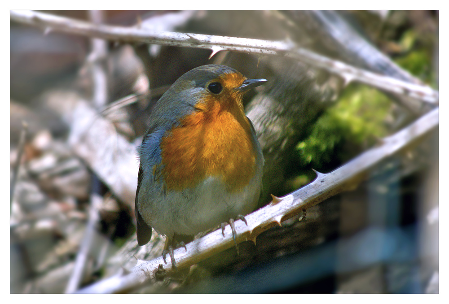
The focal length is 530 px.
Measure how far the bare twig near (223,45) and the robin near (197,158) are from each other. (in centimeters) Roughly is fine. Answer in JSON. -> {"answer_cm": 7}
How far does the bare twig near (223,45) lie from the point of view of this shot? (in centimeters) Roughly is fine. Answer in JSON. -> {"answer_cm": 30}
The robin — depth? (in centimeters) Roughly is fine. Answer in JSON. -> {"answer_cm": 28}
how far is the spot at (431,106) from the spot at (376,148) in real life
(in centimeters) Roughly is fine. Answer in JSON. -> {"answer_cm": 4}
How far does the spot at (43,11) lie from the point of view of this shot? (in centimeters) Roughly is fine. Answer in JSON. -> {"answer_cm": 31}
Depth of the spot at (376,148) from the viewer? (in centimeters) Roughly is fine. Answer in JSON. -> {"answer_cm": 31}
